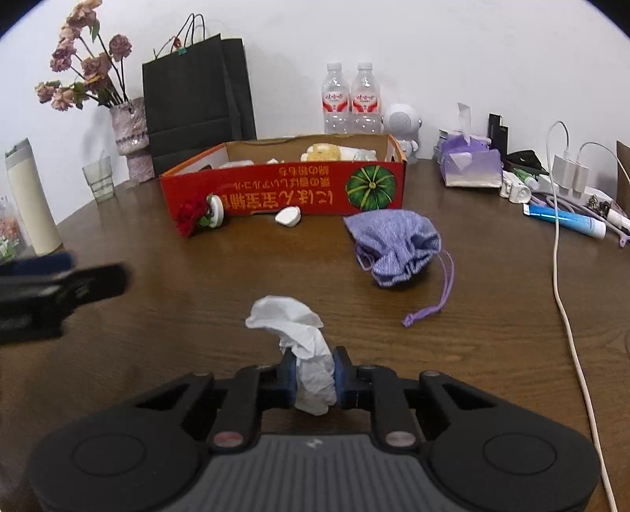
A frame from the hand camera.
Operator: Assess if pixel (x=386, y=315) is at a larger distance from the camera than pixel (x=440, y=192). Yes or no?
Robot: No
Operator: What's the range from the camera to pixel (x=188, y=56)? Measure in inches. Digits only.
Robot: 17.9
Operator: Which one's nearer, pixel (x=308, y=124) or pixel (x=379, y=427)?
Robot: pixel (x=379, y=427)
Operator: Estimate how far from the lens pixel (x=377, y=390) is. Measure in inches. Digits only.
Robot: 3.2
Operator: Can you measure pixel (x=386, y=315) to pixel (x=440, y=192)? Measure in inches. Digits only.
Robot: 11.9
Operator: Is pixel (x=143, y=261) less than 8.4 in from the camera? Yes or no?
Robot: No
